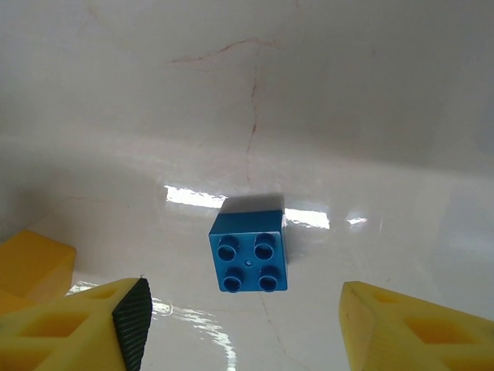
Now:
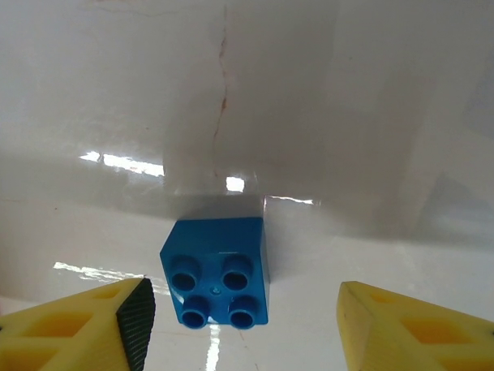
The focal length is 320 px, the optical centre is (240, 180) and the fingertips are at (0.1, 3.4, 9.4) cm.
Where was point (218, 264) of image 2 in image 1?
[251, 242]
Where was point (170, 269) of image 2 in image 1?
[216, 245]
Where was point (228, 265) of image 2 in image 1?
[258, 241]
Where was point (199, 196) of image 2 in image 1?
[235, 194]
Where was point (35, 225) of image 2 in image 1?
[111, 219]
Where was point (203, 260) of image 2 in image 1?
[240, 239]
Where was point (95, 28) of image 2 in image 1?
[168, 79]
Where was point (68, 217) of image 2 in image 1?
[137, 213]
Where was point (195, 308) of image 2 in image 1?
[233, 276]
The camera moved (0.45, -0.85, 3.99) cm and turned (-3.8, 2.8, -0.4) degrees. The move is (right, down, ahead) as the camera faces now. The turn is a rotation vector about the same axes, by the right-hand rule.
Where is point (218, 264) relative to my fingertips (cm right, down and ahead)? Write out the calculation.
In image 1: (251, 242)
Lens distortion: small
Corrected for the turn = (251, 242) rotated by (3.8, -2.8, 0.4) degrees = (235, 220)
Parallax in y = 220 - 264 = -44 px
Pixels from centre = 220 - 180 = 40 px
Depth = (focal length * move down - pixels from centre * move ahead) / parallax = (320 * (-0.85) - 40 * 3.99) / (-44) = (-272 - 159.6) / (-44) = -431.6 / (-44) = 9.8 cm
Right of the camera = (x - centre x) * depth / focal length = (218 - 240) * 9.8 / 320 = -0.7 cm
Down from the camera = (y - centre y) * depth / focal length = (264 - 180) * 9.8 / 320 = 2.6 cm
Offset = (right, down, depth) - fingertips = (-0.7, 2.6, 9.8) - (0.1, 3.4, 9.4) = (-0.8, -0.8, 0.4) cm
Between the fingers? maybe
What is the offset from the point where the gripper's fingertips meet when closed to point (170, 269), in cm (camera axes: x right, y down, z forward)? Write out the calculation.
In image 1: (216, 245)
Lens distortion: small
Corrected for the turn = (216, 245) rotated by (3.8, -2.8, 0.4) degrees = (200, 223)
Parallax in y = 223 - 269 = -46 px
Pixels from centre = 223 - 180 = 43 px
Depth = (focal length * move down - pixels from centre * move ahead) / parallax = (320 * (-0.85) - 43 * 3.99) / (-46) = (-272 - 171.57) / (-46) = -443.57 / (-46) = 9.6 cm
Right of the camera = (x - centre x) * depth / focal length = (170 - 240) * 9.6 / 320 = -2.1 cm
Down from the camera = (y - centre y) * depth / focal length = (269 - 180) * 9.6 / 320 = 2.7 cm
Offset = (right, down, depth) - fingertips = (-2.1, 2.7, 9.6) - (0.1, 3.4, 9.4) = (-2.2, -0.7, 0.2) cm
Between the fingers? maybe
